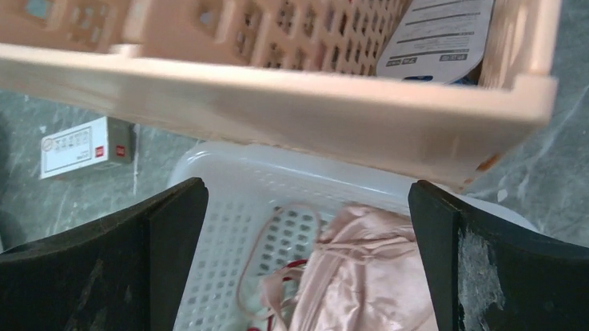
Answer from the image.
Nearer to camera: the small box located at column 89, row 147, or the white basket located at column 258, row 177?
The white basket
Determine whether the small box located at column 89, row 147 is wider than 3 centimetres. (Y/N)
Y
